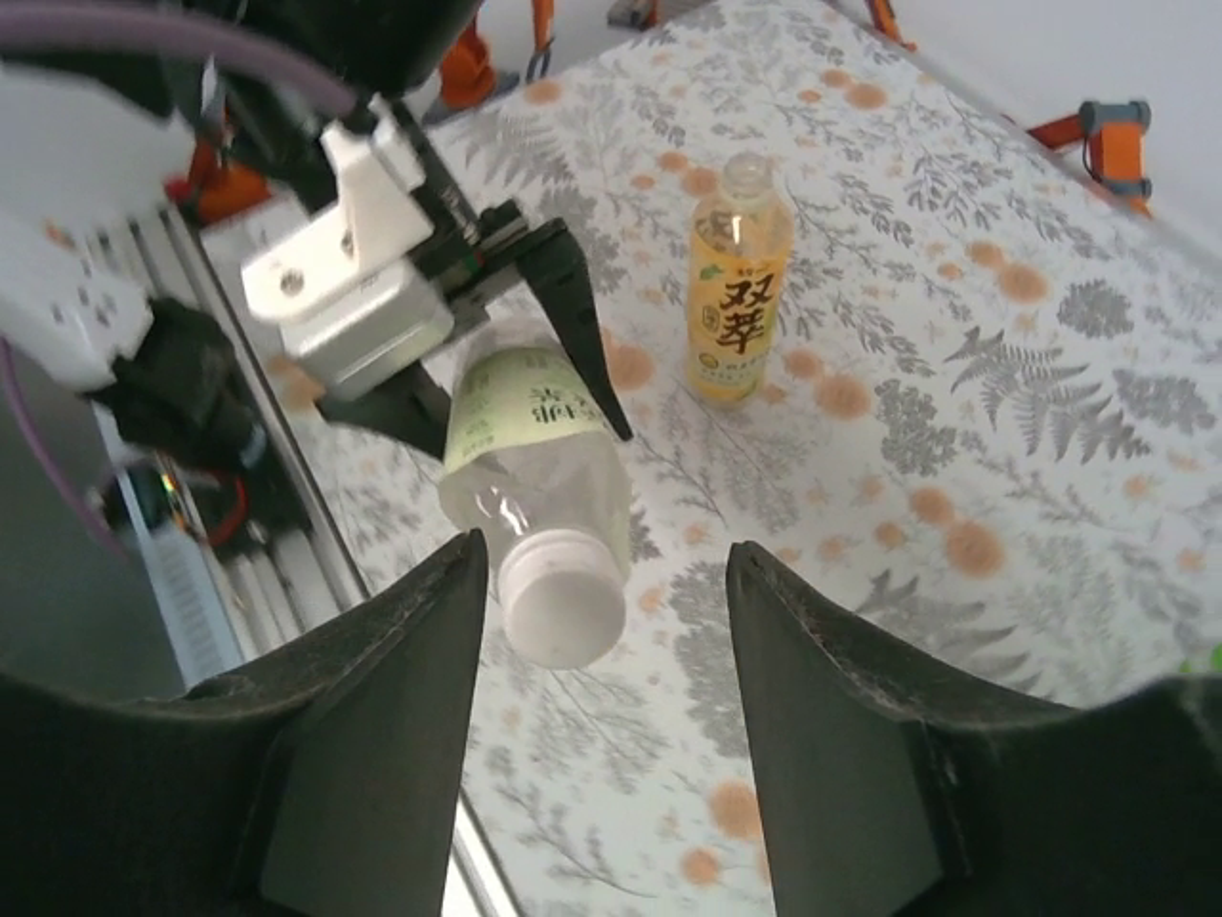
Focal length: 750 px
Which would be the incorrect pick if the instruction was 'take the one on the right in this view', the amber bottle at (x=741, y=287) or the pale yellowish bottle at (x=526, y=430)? the pale yellowish bottle
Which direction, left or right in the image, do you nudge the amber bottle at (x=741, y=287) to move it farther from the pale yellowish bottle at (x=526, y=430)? right
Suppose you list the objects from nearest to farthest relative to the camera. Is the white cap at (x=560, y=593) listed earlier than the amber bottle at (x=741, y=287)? yes
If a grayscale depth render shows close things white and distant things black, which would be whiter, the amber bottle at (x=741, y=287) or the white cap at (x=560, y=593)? the white cap
